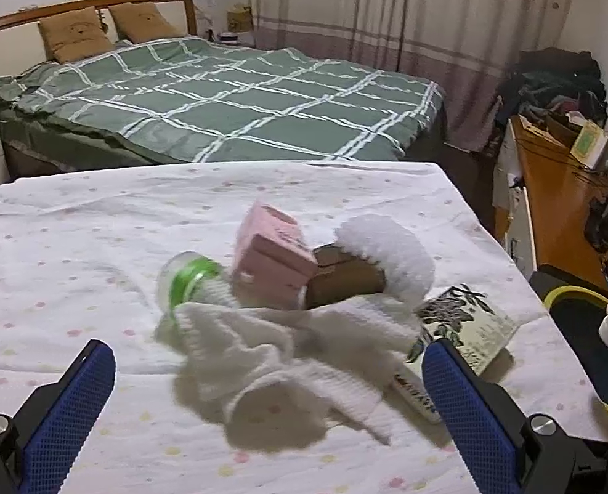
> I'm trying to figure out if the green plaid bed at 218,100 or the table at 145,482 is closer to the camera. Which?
The table.
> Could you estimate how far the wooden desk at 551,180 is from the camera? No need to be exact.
115 cm.
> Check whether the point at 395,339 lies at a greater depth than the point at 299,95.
No.
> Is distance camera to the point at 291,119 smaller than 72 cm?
No.
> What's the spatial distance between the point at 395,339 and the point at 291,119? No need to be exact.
107 cm.
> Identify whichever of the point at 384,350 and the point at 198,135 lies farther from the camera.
The point at 198,135.
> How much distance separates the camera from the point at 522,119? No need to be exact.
180 cm.
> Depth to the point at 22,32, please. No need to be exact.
146 cm.
